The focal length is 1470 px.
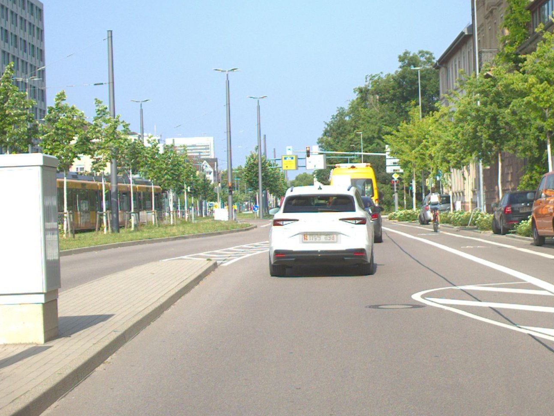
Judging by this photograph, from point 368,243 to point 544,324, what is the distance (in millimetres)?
8072

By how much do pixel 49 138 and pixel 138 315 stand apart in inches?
1181

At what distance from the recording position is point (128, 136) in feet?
217

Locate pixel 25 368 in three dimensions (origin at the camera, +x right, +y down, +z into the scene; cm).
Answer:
(-213, 135, 1248)

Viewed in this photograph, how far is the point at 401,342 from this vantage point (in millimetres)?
15118

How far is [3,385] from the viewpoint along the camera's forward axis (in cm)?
1129

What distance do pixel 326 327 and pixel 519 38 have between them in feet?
194

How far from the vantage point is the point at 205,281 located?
23.6 m

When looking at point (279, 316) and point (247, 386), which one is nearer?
point (247, 386)

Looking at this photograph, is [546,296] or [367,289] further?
[367,289]

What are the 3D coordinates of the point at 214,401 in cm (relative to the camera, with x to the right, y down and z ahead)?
(-47, 144, 1101)

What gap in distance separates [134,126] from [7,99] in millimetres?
21040

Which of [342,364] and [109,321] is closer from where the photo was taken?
[342,364]

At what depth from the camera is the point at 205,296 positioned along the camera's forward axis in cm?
2197

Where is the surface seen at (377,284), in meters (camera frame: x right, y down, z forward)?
(1.67, 1.25, 24.18)

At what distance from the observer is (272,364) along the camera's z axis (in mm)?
13367

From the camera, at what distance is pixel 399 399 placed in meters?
11.0

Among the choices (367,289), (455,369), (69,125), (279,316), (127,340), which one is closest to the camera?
(455,369)

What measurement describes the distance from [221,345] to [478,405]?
182 inches

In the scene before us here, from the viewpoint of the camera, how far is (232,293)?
22.7 m

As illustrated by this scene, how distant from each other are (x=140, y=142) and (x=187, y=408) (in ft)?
216

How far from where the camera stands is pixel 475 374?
12.5m

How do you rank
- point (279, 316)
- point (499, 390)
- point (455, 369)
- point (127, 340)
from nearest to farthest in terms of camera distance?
point (499, 390), point (455, 369), point (127, 340), point (279, 316)
